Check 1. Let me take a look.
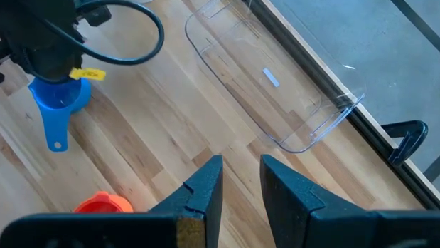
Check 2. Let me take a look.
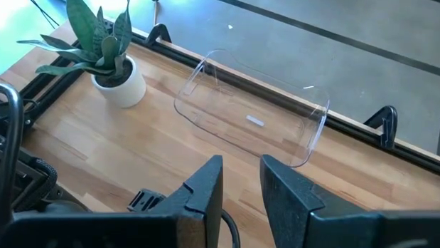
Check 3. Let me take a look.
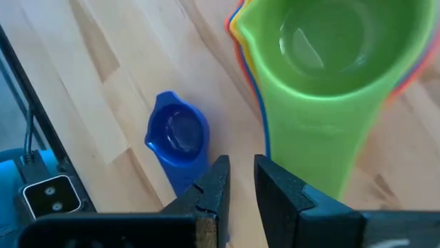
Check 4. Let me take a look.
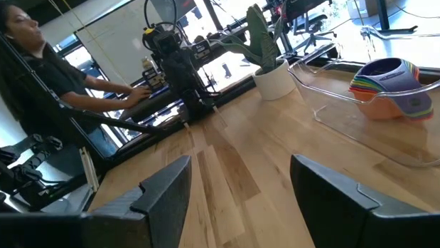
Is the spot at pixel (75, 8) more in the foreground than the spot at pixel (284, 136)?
no
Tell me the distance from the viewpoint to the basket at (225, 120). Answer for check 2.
52.0 cm
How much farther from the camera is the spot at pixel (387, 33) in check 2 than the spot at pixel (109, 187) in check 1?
132.0 cm
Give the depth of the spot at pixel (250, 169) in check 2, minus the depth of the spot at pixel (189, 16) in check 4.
-226.7 cm
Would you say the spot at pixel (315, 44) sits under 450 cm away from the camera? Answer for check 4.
yes
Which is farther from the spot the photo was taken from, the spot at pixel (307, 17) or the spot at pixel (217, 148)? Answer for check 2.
the spot at pixel (307, 17)
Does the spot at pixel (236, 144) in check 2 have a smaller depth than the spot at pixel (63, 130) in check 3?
no
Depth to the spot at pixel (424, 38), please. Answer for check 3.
8.2 cm
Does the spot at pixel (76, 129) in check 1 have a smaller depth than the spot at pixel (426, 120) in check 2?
yes
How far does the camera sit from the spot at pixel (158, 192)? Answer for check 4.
6.8 cm
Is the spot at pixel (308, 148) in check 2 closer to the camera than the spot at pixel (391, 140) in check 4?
no
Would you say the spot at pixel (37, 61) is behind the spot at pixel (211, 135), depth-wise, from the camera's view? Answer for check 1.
no
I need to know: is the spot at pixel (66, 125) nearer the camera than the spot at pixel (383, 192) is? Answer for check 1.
yes
